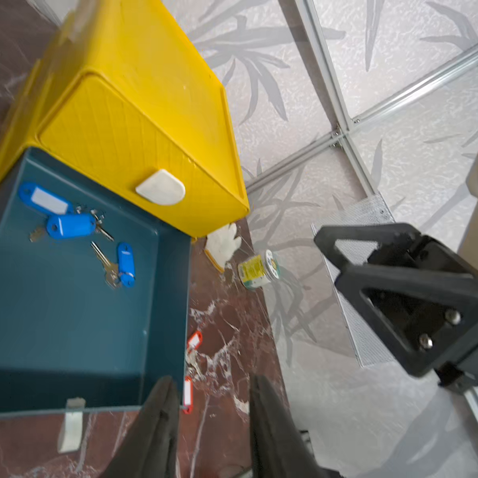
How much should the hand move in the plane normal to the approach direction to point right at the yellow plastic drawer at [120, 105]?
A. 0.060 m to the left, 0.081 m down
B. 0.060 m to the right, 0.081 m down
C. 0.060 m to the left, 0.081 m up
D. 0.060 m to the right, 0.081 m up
C. 0.060 m to the left, 0.081 m up

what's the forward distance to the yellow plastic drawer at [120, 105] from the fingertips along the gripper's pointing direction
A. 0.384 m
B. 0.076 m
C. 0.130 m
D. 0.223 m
C. 0.130 m

